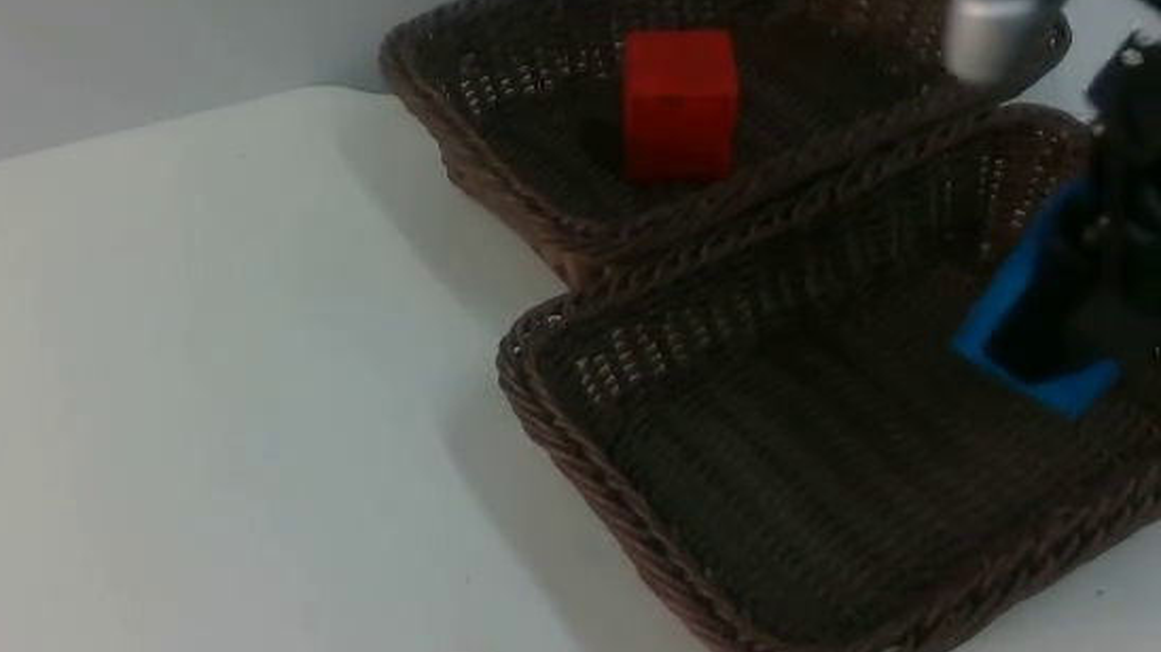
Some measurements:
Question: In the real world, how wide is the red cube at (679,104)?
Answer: 2.0 in, roughly.

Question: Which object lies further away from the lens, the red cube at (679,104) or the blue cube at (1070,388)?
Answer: Farther: the red cube

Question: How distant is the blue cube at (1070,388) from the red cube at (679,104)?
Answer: My estimate is 8.7 in.

